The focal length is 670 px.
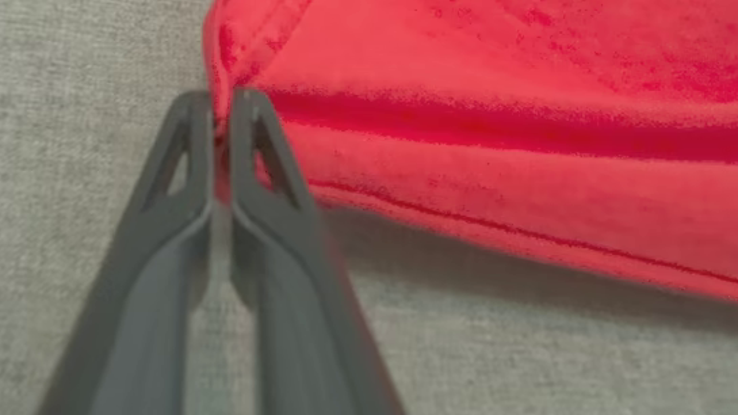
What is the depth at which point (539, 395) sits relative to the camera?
0.14 m

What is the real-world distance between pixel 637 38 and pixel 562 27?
2.0 centimetres

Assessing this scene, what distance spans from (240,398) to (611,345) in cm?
7.8

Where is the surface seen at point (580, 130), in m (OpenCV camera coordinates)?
(0.043, -0.017, 0.150)

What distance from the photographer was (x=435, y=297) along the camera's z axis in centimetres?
14.3

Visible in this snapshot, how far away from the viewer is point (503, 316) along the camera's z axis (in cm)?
14.7

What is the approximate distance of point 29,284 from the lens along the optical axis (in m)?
0.11

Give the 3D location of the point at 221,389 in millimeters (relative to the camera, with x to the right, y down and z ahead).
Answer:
(-25, 31, 118)

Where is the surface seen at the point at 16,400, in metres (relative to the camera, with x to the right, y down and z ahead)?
(-0.056, 0.032, 0.104)

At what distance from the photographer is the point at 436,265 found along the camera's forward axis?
146 millimetres

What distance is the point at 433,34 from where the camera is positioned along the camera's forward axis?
156 mm

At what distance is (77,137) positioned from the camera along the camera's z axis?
0.12m

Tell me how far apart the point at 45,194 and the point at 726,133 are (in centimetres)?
15.6

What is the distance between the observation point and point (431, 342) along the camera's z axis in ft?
0.46

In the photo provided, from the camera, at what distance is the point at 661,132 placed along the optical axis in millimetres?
169
